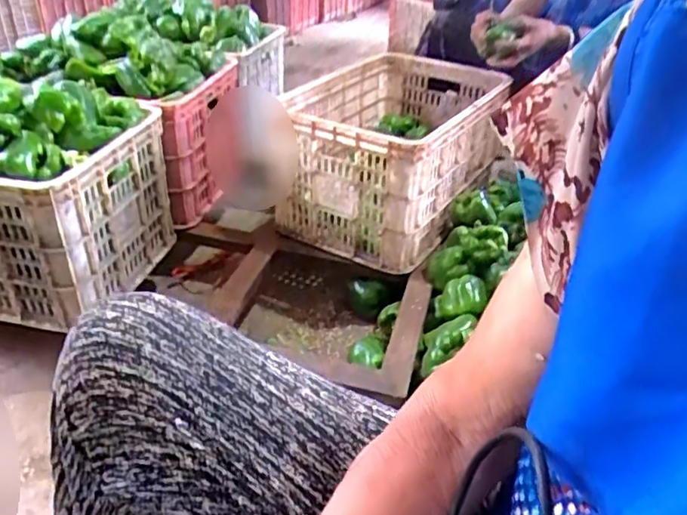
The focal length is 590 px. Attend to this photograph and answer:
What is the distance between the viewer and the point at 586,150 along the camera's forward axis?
0.793ft

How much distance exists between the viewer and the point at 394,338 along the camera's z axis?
1009mm

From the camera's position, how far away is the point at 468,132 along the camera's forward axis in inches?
48.82

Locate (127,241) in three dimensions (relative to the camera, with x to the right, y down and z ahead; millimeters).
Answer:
(-383, -29, 1040)

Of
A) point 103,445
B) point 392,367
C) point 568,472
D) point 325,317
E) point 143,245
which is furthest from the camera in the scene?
point 325,317

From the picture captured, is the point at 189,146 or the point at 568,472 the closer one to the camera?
the point at 568,472

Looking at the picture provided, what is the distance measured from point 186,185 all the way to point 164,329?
0.88 meters

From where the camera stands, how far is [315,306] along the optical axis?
4.105 ft

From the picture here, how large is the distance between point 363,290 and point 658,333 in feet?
3.22

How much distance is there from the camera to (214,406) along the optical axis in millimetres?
370

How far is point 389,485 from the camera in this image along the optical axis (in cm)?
32.4

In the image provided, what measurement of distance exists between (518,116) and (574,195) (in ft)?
0.19

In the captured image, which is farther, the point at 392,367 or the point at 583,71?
the point at 392,367

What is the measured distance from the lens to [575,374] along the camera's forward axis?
0.790 ft

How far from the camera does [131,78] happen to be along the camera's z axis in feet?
3.69

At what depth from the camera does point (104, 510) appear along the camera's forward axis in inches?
16.86

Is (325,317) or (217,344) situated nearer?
(217,344)

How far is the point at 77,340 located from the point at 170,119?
2.606ft

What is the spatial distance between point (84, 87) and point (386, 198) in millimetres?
575

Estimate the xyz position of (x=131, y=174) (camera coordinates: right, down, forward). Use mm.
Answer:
(-366, -143, 1012)

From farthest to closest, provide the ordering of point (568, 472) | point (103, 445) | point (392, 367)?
point (392, 367), point (103, 445), point (568, 472)

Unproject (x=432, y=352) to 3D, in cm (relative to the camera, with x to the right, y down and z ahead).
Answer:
(13.5, 14.4, 89.3)

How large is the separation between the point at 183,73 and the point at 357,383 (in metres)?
0.73
